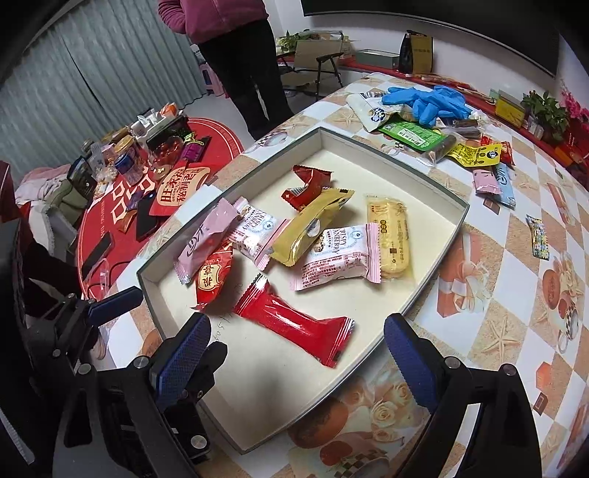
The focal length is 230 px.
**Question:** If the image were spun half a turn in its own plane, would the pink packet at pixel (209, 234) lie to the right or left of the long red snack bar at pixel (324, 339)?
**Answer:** Right.

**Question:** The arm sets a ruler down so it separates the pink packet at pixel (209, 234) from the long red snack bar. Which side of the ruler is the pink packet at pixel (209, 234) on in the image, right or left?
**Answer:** Left.

